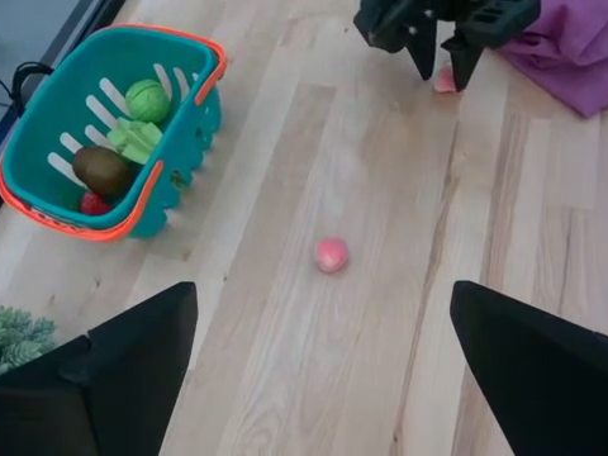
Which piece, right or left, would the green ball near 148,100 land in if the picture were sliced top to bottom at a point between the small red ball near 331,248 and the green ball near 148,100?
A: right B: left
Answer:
B
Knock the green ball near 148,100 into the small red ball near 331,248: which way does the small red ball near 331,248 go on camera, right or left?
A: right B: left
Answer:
A
